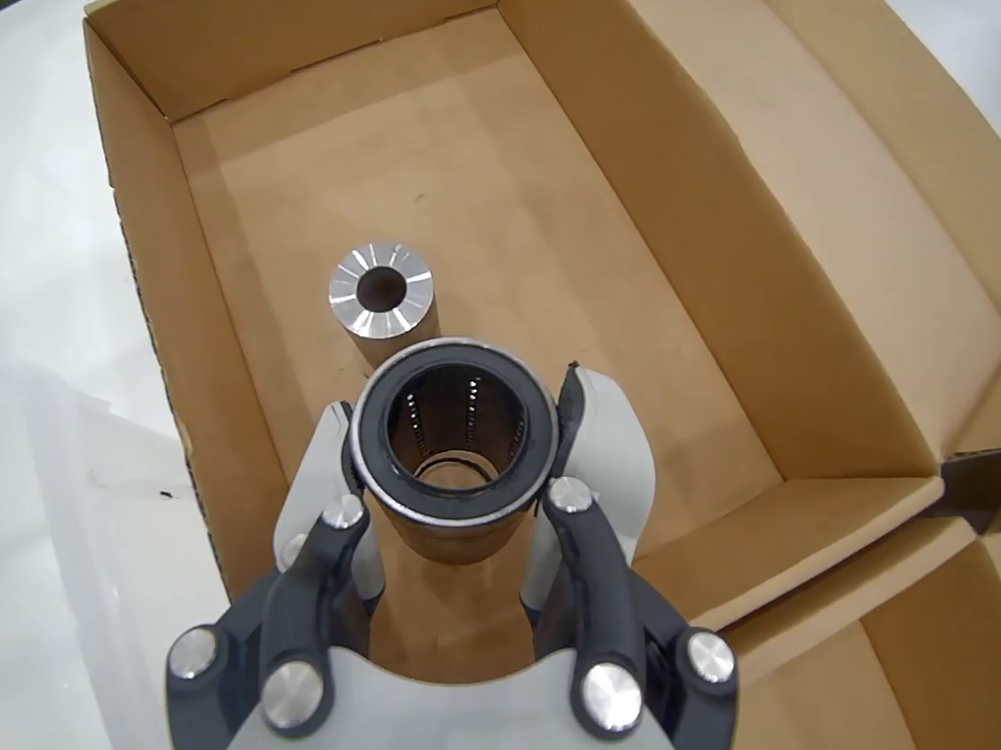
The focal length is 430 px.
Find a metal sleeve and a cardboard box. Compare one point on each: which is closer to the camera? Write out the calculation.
Metal sleeve: at (383, 302), depth: about 15.7 cm
Cardboard box: at (466, 173), depth: about 21.5 cm
Depths: 15.7 < 21.5
Closer to the camera: metal sleeve
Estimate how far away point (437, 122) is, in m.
0.222
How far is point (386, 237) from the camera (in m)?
0.208
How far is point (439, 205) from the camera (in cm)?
21.1
